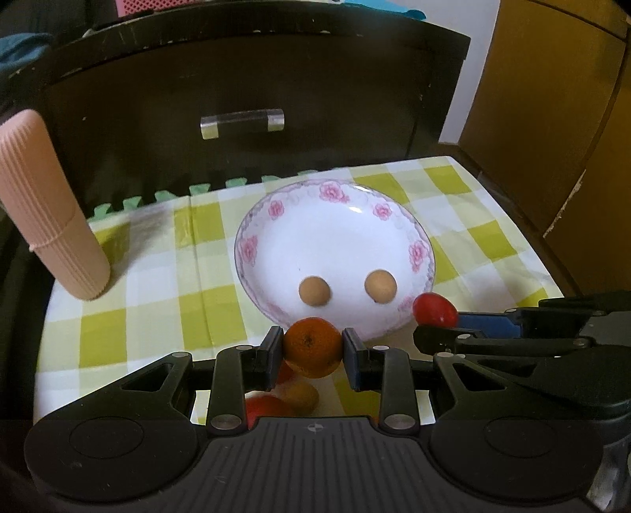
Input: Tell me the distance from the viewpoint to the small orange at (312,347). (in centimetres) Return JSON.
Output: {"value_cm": 13.8}
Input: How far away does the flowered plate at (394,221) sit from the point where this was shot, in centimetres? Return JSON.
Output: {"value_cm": 29.9}
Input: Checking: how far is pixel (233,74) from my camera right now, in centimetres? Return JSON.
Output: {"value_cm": 24.5}
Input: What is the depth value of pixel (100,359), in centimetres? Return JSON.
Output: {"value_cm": 20.2}
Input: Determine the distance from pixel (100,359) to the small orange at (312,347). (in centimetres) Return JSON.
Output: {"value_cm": 20.5}
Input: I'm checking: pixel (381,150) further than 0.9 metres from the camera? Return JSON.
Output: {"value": false}
